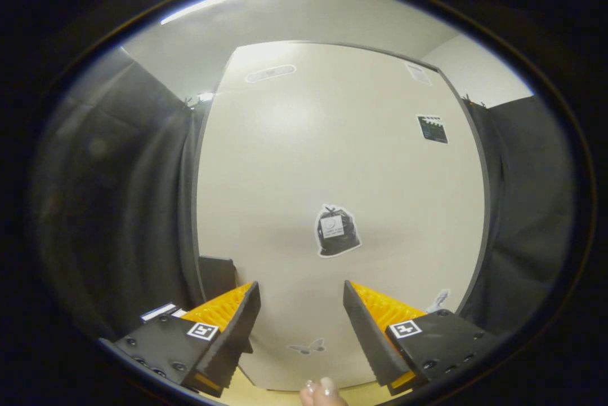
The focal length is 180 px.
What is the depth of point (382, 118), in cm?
20.3
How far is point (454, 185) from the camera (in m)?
0.19
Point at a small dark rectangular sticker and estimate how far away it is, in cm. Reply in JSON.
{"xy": [430, 122], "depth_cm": 19.8}
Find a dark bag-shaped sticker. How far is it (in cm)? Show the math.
Location: (338, 237)
Edge pixels: (316, 231), (355, 228)
Apparent size = sqrt((355 - 316)**2 + (231 - 228)**2) = 39 px
Physical size ~ 4.3 cm
Distance = focal length * physical size / apparent size = 180 * 4.3 / 39 = 19.8 cm
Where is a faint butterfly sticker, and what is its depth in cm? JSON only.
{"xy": [298, 348], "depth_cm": 18.6}
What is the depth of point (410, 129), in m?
0.20
